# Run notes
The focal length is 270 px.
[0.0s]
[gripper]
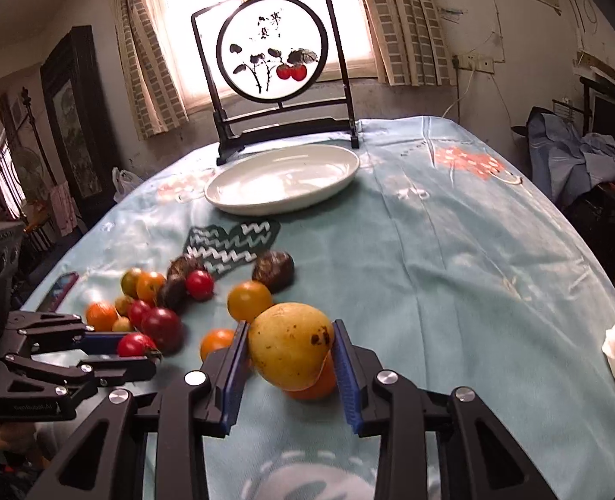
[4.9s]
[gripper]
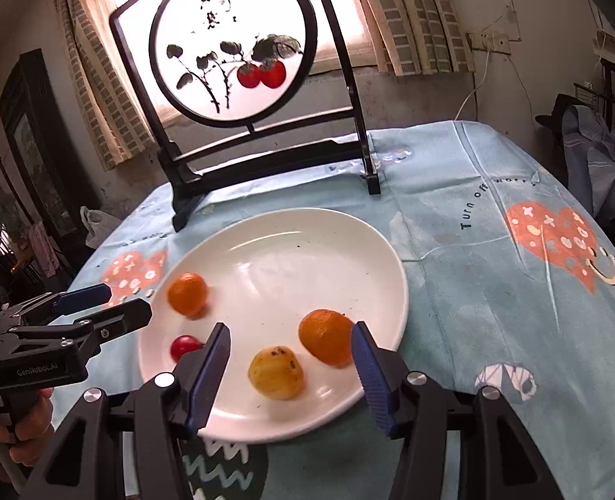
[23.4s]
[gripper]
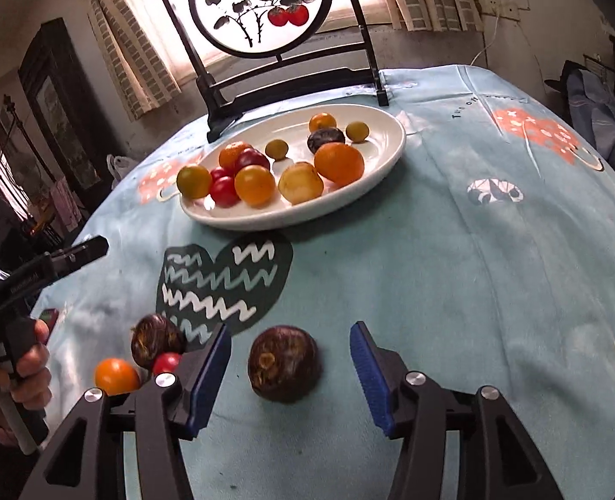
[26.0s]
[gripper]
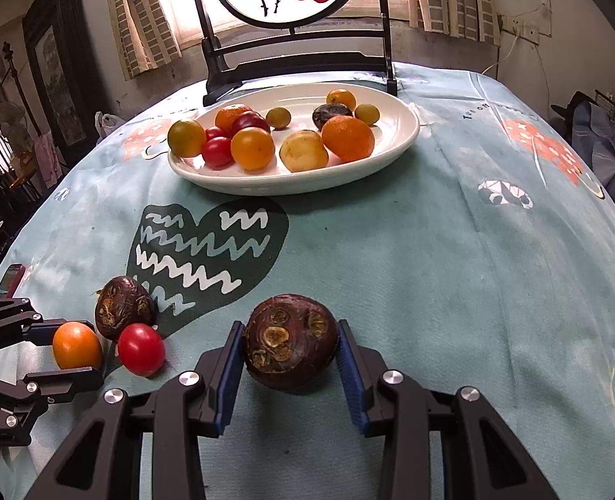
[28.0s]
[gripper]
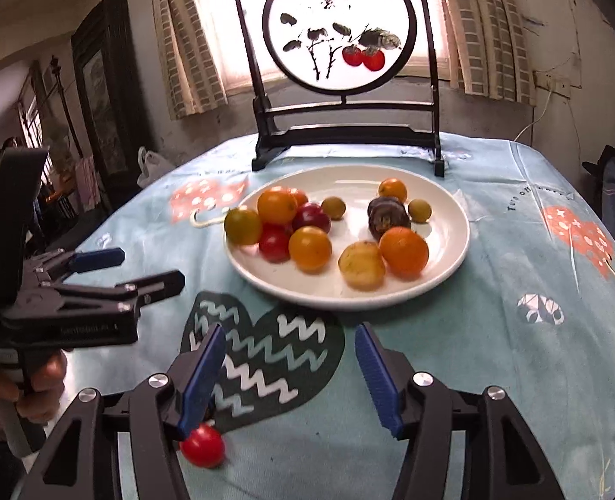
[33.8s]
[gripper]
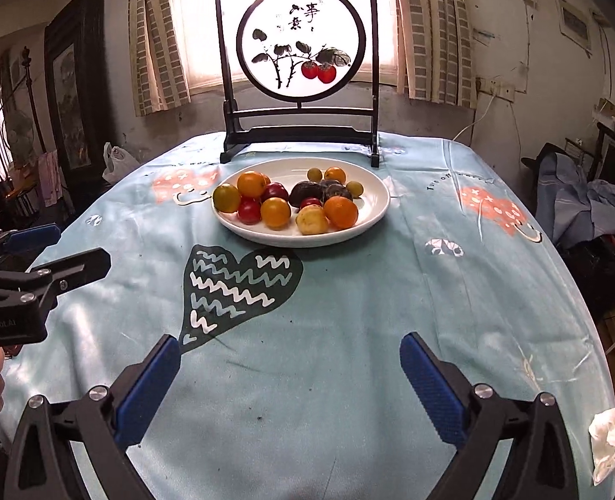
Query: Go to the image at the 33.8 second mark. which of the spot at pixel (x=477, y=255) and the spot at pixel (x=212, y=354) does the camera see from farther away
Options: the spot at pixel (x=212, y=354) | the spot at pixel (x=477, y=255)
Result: the spot at pixel (x=477, y=255)
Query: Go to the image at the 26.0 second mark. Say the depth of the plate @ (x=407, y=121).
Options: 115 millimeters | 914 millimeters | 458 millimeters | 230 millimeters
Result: 230 millimeters
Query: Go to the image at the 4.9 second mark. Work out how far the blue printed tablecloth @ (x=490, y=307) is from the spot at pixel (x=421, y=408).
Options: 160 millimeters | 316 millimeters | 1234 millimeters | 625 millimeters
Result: 160 millimeters
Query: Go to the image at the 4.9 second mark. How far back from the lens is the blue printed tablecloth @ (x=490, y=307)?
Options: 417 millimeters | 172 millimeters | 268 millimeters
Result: 172 millimeters
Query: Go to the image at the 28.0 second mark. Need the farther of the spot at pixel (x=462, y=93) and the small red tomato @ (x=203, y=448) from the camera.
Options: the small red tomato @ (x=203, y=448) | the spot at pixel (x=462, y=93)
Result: the spot at pixel (x=462, y=93)
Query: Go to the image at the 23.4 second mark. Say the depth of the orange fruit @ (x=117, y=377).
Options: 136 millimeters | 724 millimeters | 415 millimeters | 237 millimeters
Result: 136 millimeters
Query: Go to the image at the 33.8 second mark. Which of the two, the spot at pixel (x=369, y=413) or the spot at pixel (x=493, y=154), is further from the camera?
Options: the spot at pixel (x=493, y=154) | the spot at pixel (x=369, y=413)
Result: the spot at pixel (x=493, y=154)
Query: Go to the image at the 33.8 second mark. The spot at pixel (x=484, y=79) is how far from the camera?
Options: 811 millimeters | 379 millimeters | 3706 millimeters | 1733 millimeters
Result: 811 millimeters
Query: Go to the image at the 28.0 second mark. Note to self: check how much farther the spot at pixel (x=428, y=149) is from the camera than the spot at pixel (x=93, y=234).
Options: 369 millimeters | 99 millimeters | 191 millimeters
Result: 99 millimeters
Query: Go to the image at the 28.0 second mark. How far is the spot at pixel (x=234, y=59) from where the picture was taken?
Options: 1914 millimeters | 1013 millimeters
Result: 1013 millimeters
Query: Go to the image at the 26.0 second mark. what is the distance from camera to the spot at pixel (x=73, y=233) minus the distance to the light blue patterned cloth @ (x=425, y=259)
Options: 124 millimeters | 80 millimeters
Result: 80 millimeters
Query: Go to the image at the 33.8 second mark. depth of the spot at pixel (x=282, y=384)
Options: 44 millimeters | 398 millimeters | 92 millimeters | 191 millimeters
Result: 191 millimeters
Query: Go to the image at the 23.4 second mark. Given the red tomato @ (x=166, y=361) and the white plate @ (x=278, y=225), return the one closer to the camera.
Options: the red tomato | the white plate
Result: the red tomato
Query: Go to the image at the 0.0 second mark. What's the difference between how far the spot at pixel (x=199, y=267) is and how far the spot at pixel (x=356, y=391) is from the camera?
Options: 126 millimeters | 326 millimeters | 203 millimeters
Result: 203 millimeters
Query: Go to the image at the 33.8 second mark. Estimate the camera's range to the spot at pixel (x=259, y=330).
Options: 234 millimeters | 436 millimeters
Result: 234 millimeters
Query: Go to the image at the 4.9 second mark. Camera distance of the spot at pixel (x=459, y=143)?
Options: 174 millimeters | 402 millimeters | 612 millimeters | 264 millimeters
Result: 402 millimeters
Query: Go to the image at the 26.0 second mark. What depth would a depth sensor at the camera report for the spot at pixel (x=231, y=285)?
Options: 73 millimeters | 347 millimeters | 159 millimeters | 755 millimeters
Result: 159 millimeters
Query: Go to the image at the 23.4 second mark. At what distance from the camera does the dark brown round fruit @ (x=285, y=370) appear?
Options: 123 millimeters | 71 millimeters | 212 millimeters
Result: 123 millimeters
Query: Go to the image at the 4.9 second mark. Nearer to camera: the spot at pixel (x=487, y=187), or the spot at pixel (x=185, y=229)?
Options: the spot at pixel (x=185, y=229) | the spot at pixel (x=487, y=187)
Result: the spot at pixel (x=487, y=187)
